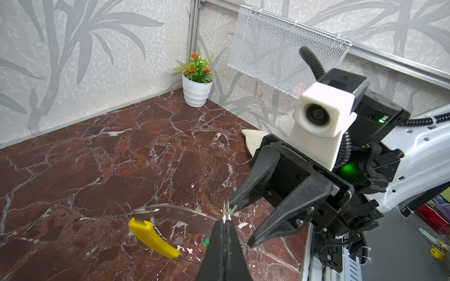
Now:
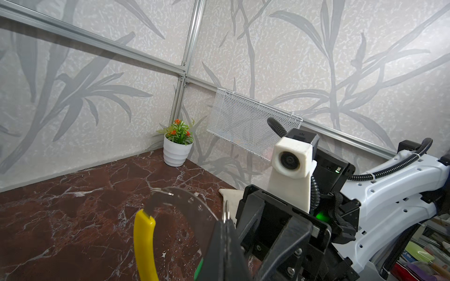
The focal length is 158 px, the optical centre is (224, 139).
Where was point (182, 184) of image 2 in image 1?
[205, 125]
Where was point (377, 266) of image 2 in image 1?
[401, 206]
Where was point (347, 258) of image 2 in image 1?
[374, 200]
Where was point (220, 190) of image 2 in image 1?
[242, 130]
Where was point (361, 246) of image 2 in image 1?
[393, 190]
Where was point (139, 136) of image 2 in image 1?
[157, 76]
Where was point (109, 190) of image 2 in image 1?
[137, 131]
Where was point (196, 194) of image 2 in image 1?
[218, 134]
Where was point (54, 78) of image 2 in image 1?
[53, 8]
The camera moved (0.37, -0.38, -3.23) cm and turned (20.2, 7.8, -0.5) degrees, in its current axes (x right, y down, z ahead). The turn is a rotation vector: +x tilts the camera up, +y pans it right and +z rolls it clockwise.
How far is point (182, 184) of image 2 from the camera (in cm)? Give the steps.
Same point in image 1: (205, 125)
Lens distortion: small
Without the rotation = (205, 125) rotated by (-20.2, -7.8, 0.5) degrees = (181, 182)
Shift in y = 182 − 184 = -2 px, too small to triangulate
Estimated depth ≈ 62.7 cm
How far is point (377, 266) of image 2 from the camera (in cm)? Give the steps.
Same point in image 1: (401, 206)
Lens distortion: small, but non-square pixels can throw off triangulation
Estimated depth ≈ 56.5 cm
